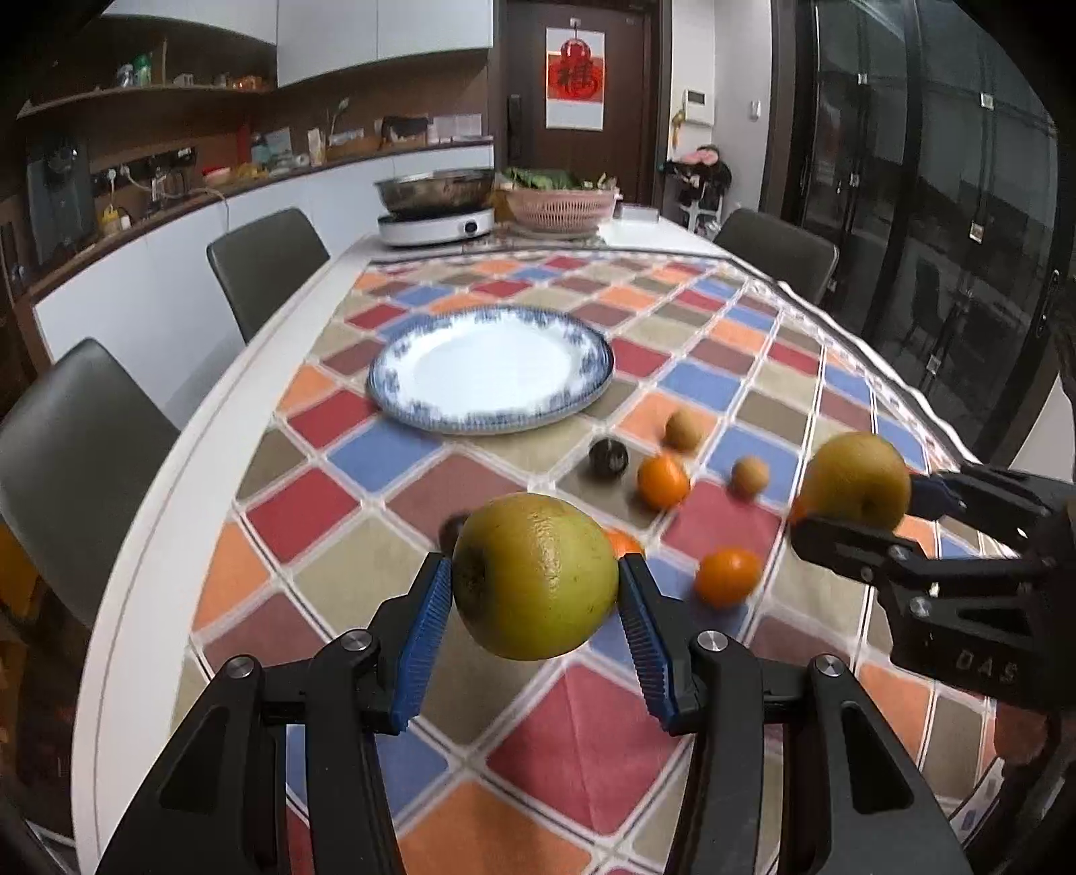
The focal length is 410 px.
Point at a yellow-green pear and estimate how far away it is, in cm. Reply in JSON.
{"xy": [535, 576], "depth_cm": 9.4}
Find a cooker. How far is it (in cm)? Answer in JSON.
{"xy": [434, 226], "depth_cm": 66.2}
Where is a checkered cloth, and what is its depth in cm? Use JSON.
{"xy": [606, 727], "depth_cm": 15.1}
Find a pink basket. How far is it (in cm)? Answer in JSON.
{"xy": [562, 206], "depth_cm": 65.9}
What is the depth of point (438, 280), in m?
0.553
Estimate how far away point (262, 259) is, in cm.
65.7
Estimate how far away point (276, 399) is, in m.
0.335
